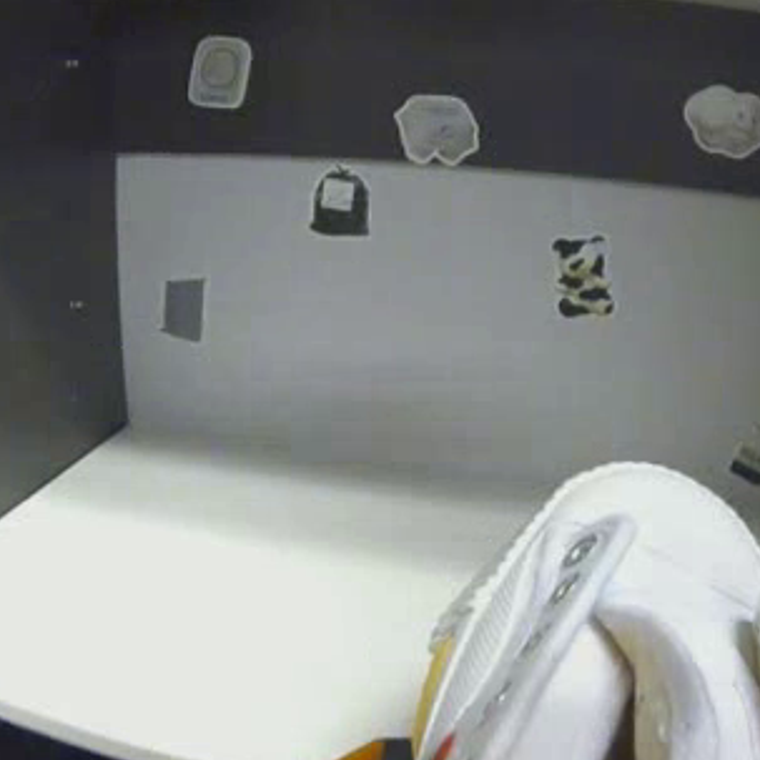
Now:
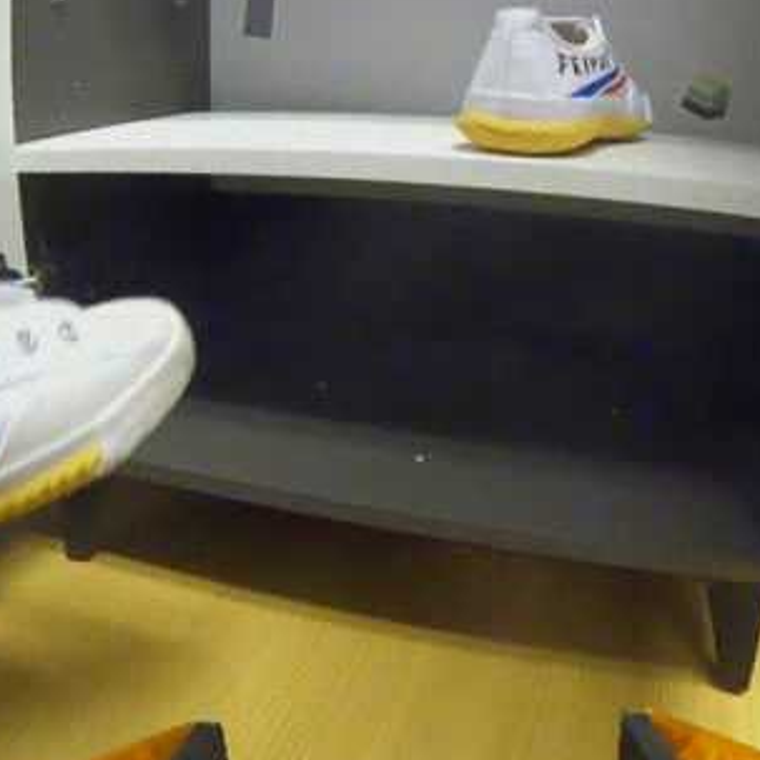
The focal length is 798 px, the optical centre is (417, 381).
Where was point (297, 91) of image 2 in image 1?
[238, 417]
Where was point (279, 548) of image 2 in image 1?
out of view
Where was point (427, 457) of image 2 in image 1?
out of view
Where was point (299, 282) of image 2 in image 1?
hidden
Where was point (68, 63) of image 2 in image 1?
out of view
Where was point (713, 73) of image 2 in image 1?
out of view
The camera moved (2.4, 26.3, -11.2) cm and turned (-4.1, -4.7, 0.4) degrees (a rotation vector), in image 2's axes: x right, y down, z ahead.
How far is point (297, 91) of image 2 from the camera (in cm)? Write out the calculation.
Match in image 1: (238, 417)
Lens distortion: too large to triangulate
Depth ≈ 62.9 cm
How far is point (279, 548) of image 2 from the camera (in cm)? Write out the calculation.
Match in image 1: out of view, so can't triangulate
Depth ≈ 56.4 cm
